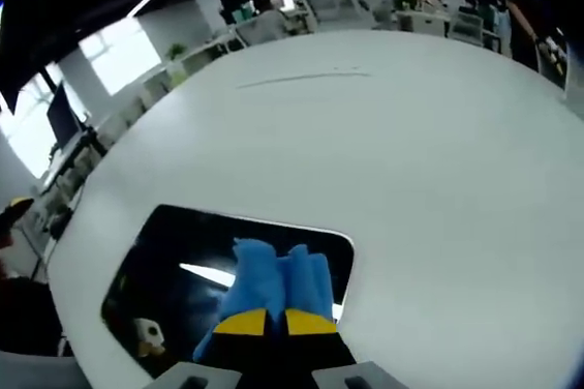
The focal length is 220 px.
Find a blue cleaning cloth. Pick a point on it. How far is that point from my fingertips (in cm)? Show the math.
Where the fingertips would meet: at (283, 301), depth ≈ 12.8 cm
Blue cleaning cloth: at (272, 282), depth ≈ 11.2 cm
Ahead = object depth - fingertip depth = 11.2 - 12.8 = -1.6 cm
Right of the fingertips ≈ -0.7 cm
Down from the fingertips ≈ -1.8 cm
Total distance = sqrt(ahead^2 + right^2 + down^2) = sqrt((-1.6)^2 + (-0.7)^2 + (-1.8)^2) = 2.5 cm
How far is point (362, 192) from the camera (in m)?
0.165
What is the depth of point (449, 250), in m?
0.111
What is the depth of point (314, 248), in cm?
14.6
